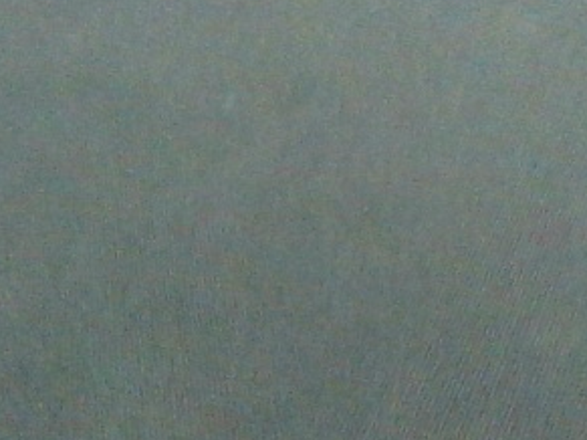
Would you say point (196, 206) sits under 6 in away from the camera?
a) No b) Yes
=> a
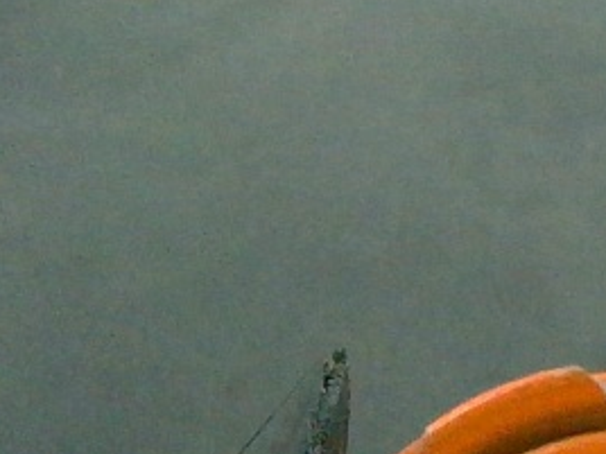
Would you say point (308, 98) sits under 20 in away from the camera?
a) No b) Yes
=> a
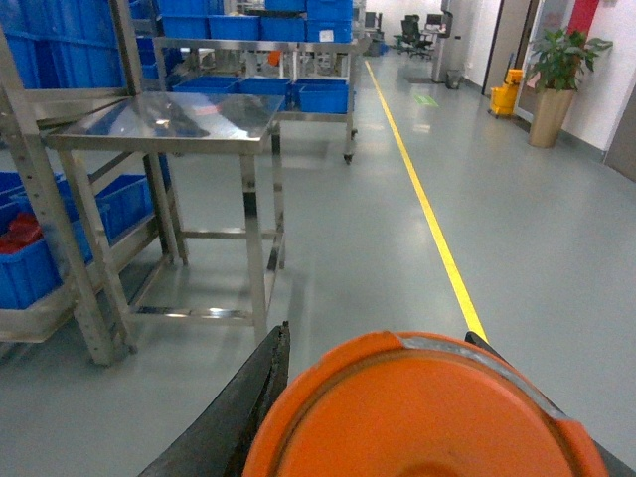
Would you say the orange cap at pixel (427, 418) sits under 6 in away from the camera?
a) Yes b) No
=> a
